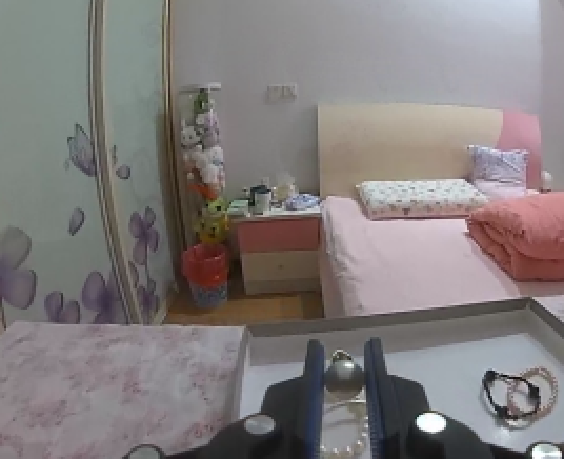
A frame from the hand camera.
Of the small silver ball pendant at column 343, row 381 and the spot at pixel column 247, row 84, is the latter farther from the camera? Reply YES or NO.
YES.
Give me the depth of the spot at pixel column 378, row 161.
214.8cm.
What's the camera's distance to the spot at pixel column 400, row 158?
213.4cm.
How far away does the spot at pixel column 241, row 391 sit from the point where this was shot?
29.8cm.
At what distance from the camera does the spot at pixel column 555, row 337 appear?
30.6cm.
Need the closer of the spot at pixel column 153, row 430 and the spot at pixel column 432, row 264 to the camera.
The spot at pixel column 153, row 430.
